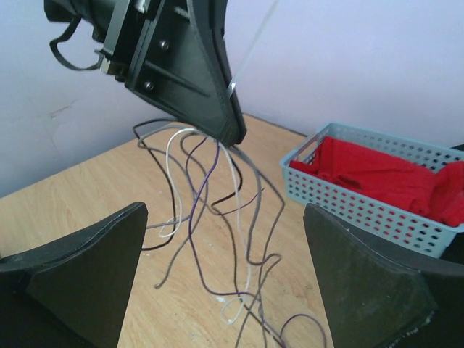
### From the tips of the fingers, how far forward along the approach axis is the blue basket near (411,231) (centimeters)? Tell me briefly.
Approx. 12.2 cm.

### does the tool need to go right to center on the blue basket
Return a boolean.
True

